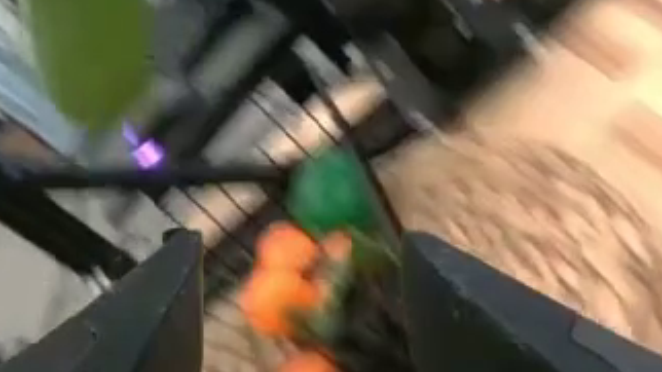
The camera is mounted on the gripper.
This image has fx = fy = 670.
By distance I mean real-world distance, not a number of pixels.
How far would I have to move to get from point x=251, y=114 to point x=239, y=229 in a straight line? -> Approximately 22.5 centimetres
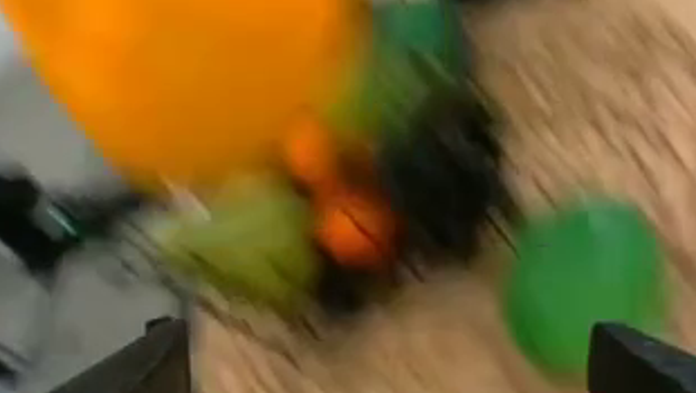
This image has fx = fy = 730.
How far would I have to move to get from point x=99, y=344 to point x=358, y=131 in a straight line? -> Approximately 224.3 centimetres
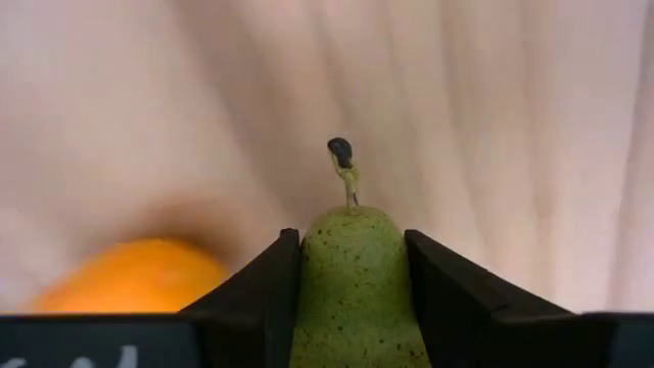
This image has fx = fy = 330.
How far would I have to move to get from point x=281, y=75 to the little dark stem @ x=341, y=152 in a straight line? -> Approximately 4.6 centimetres
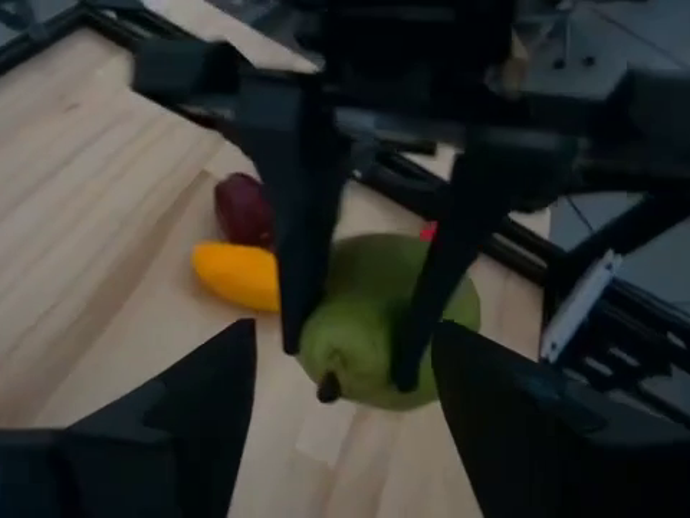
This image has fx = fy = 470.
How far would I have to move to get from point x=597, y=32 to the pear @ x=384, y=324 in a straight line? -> Approximately 429.2 centimetres
